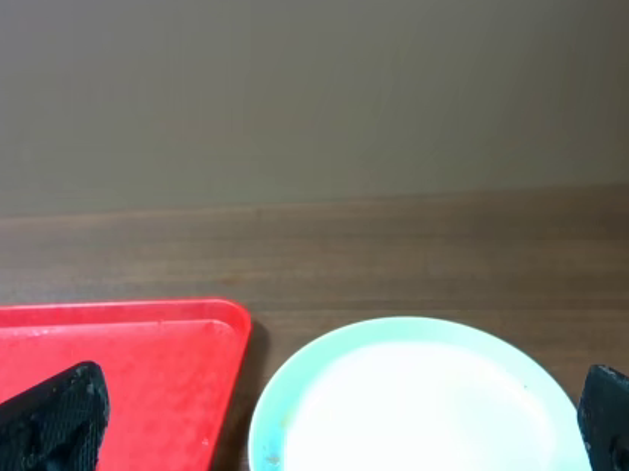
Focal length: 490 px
| vertical TCP jog to the plate seen at (410,398) in wrist frame (inches; count down as positive) | 7 |
| the plate seen at (410,398) depth (inches) | 12 |
